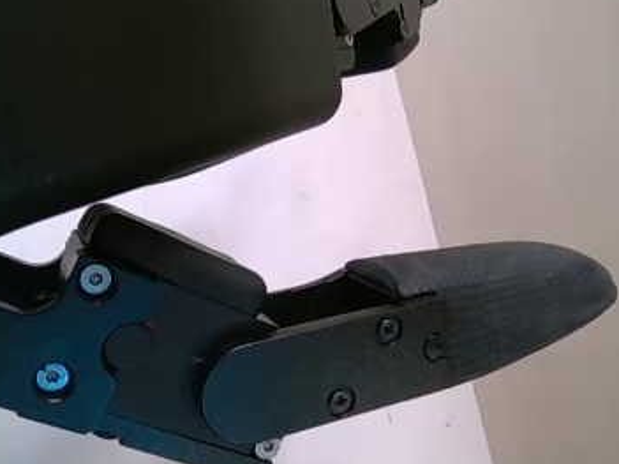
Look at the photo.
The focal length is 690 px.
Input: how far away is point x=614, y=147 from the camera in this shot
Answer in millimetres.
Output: approx. 448 mm
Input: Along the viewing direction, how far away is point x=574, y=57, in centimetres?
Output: approx. 43.7 cm
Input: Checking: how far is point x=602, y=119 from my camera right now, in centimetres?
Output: approx. 44.4 cm
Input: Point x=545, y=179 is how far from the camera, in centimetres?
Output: approx. 47.2 cm
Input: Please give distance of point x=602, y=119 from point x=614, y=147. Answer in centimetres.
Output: approx. 2.0 cm
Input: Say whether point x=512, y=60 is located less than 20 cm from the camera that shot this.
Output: nope
